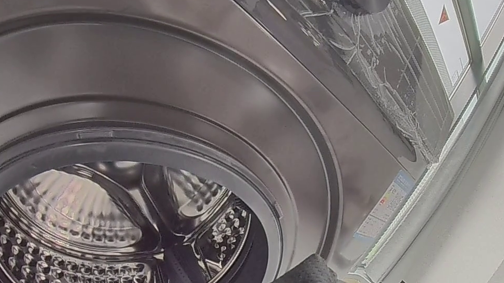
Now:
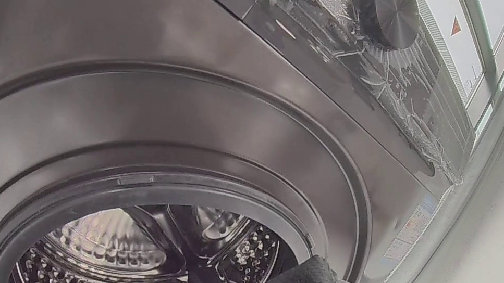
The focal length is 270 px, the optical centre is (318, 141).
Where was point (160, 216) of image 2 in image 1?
[136, 191]
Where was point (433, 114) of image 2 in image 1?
[406, 85]
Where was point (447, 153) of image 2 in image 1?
[424, 129]
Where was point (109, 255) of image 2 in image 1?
[85, 231]
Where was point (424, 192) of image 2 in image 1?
[399, 168]
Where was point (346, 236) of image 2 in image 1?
[317, 210]
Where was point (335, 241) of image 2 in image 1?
[306, 215]
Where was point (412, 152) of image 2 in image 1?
[385, 125]
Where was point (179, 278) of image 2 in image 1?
[155, 255]
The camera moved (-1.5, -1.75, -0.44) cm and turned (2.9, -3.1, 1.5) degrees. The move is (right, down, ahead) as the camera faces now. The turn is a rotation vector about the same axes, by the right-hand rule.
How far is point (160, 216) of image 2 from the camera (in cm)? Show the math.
Match in image 1: (136, 191)
Lens distortion: too large to triangulate
Depth: about 45.3 cm
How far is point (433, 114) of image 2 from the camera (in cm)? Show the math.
Match in image 1: (406, 85)
Lens distortion: too large to triangulate
Depth: about 27.8 cm
